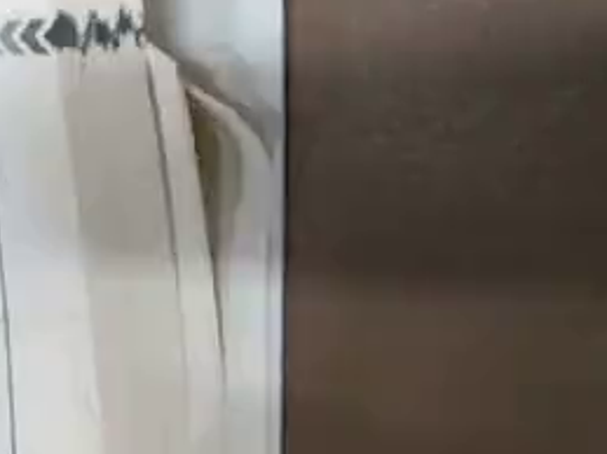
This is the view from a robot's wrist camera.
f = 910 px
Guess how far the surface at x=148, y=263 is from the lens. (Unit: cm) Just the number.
13.8

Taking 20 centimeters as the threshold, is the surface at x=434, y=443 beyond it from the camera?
no

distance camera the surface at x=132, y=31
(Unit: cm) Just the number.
13.0

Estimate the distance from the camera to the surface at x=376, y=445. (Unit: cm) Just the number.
12.7

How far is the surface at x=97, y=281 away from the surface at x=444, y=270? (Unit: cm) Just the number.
5.5

